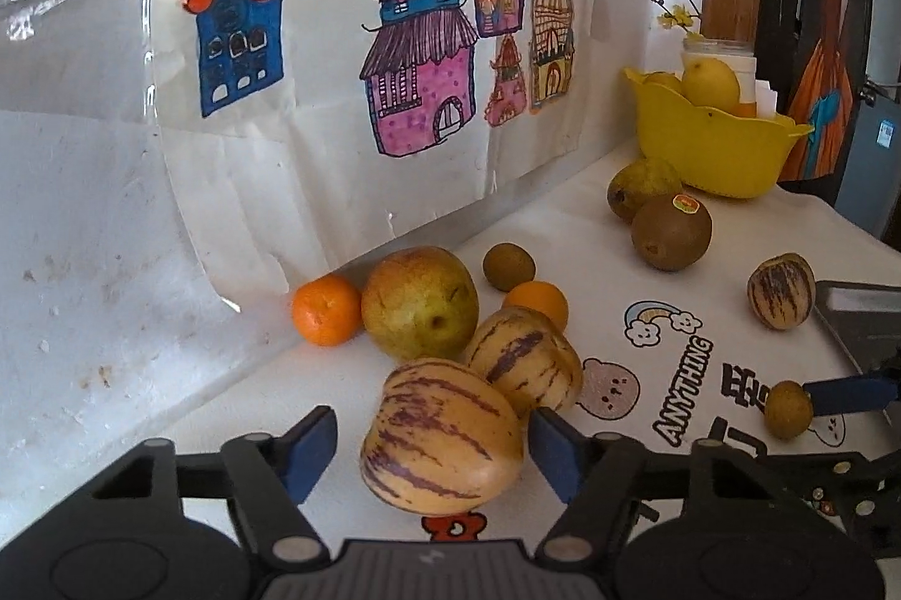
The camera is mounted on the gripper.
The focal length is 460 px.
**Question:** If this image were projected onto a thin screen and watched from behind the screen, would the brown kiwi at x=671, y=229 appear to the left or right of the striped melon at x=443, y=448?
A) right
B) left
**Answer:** B)

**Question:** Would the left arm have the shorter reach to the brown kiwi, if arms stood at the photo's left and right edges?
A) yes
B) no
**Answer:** B)

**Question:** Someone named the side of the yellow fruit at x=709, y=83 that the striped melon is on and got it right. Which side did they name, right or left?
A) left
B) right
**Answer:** A)

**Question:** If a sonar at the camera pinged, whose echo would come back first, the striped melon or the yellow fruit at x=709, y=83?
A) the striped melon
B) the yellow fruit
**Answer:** A)

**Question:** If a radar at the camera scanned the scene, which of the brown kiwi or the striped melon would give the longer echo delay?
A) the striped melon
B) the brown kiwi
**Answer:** B)

